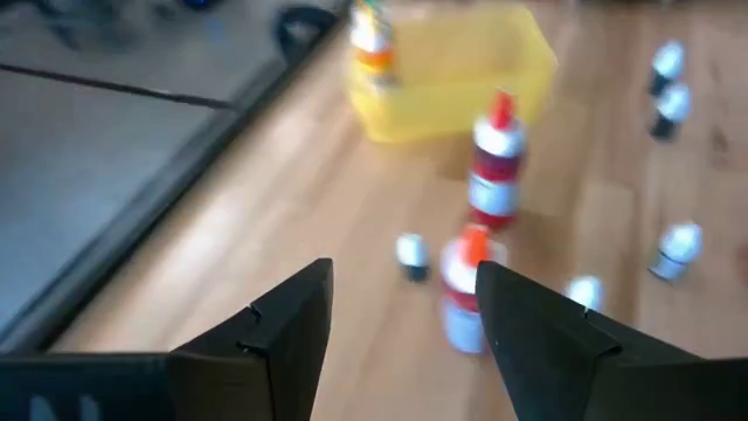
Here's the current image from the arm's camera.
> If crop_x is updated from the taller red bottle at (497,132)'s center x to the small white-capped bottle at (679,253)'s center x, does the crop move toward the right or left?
Right.
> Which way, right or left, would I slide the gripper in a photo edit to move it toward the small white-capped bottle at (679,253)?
Right.
